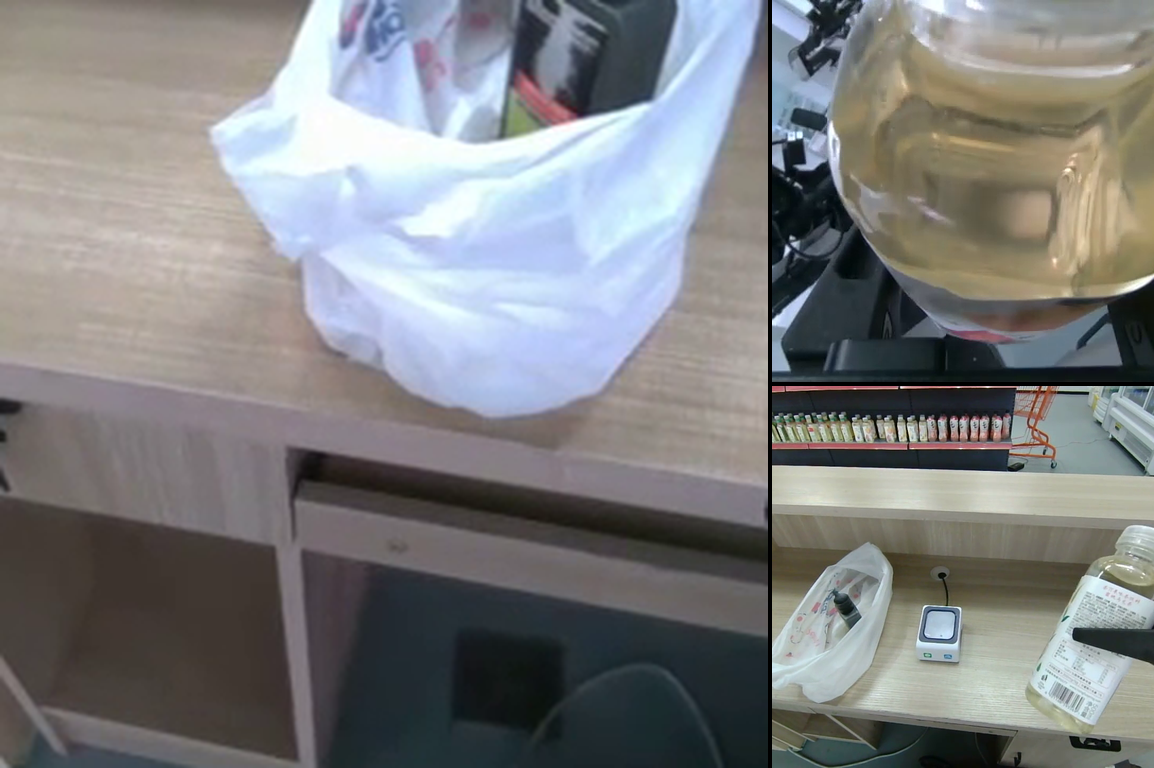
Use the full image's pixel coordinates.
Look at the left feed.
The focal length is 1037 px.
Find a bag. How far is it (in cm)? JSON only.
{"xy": [497, 239], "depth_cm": 33.3}
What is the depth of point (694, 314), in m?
0.445
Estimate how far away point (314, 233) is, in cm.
35.0
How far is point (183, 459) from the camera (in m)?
0.498
